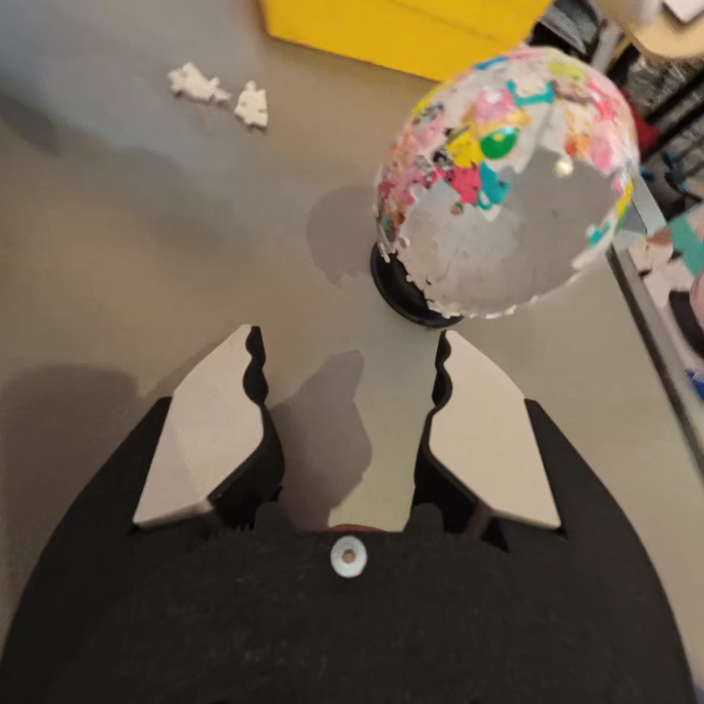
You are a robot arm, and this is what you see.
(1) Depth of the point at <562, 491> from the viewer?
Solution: Estimated at 0.063 meters.
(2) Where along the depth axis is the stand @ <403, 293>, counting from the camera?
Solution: Estimated at 0.213 meters.
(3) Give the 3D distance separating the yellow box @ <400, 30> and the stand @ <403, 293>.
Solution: About 0.289 meters, straight-line.
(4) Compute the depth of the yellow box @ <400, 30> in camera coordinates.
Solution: Depth: 0.294 meters.
